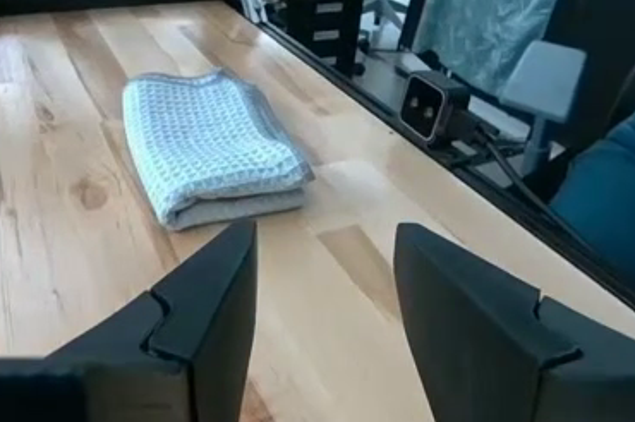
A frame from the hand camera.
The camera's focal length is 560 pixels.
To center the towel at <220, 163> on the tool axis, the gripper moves 51 millimetres to the left and 71 millimetres down.
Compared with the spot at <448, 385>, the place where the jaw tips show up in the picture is higher.
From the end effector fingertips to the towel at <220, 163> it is 263 millimetres.
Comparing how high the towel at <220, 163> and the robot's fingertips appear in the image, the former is higher.
